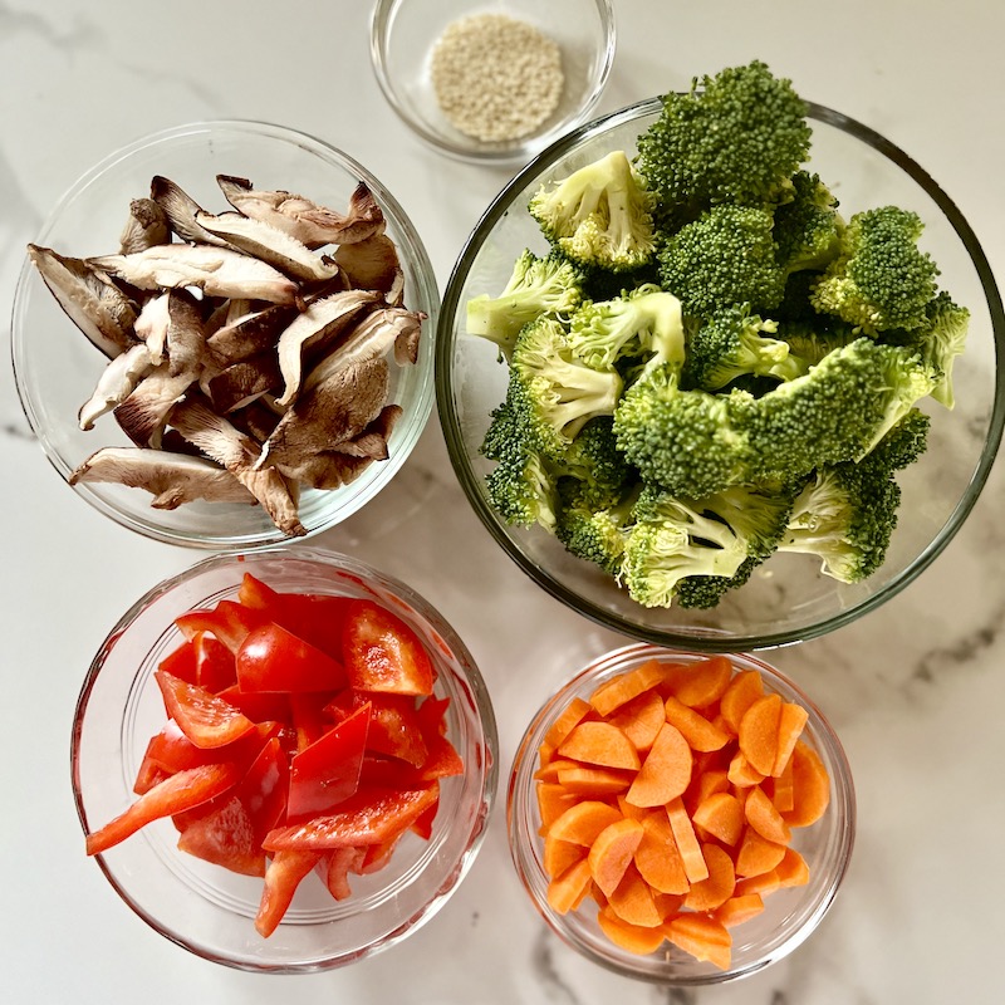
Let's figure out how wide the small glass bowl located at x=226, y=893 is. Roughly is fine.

163 mm

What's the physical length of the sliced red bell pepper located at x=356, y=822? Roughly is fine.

63 mm

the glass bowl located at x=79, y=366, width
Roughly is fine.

161 mm

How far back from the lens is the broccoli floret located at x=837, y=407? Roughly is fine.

470 mm

